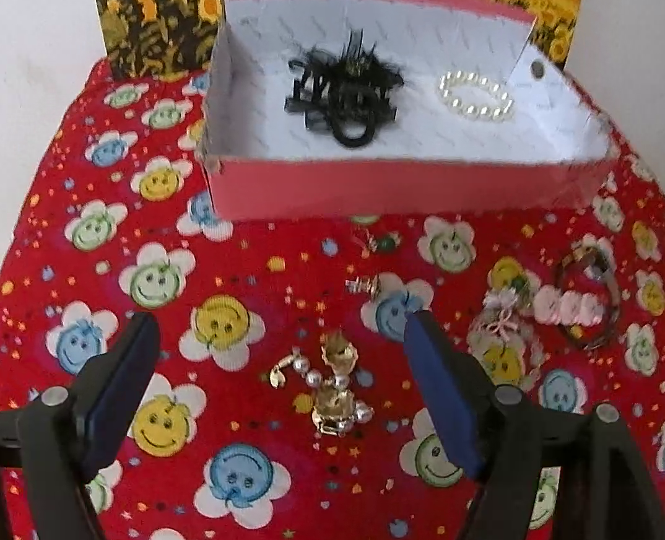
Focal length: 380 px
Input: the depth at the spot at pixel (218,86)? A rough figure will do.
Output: approx. 9 inches
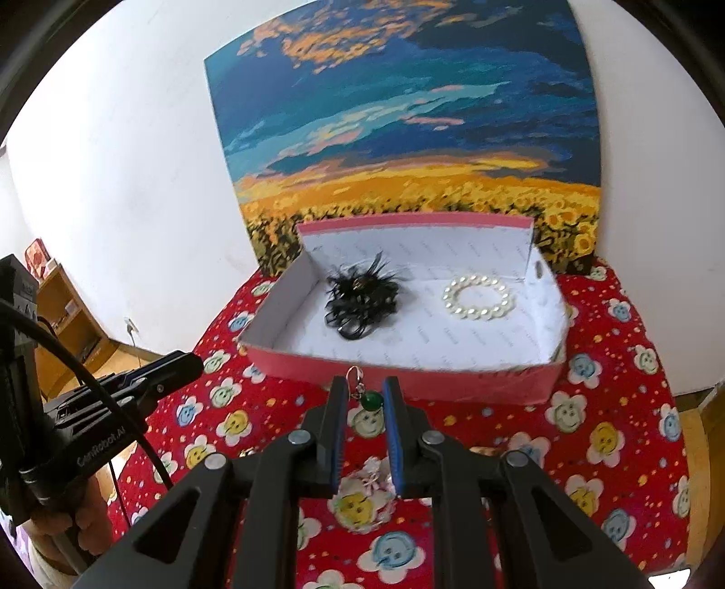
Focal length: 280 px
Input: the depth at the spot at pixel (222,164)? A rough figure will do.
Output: approx. 15 inches
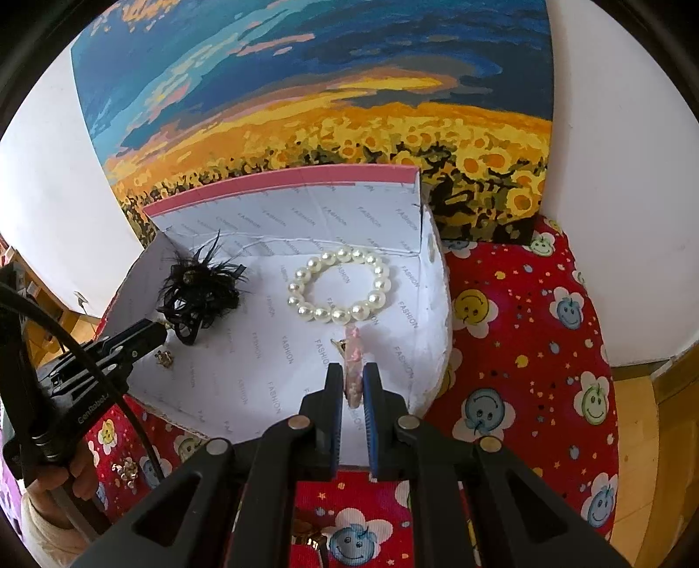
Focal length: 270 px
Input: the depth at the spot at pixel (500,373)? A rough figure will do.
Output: approx. 6 inches
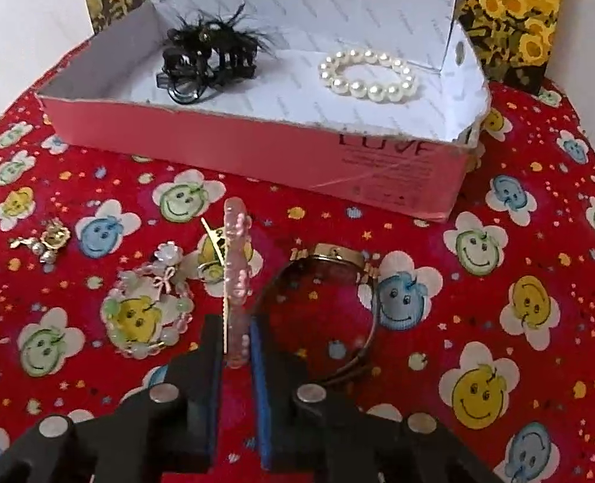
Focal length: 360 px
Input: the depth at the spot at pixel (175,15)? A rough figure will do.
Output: approx. 11 inches
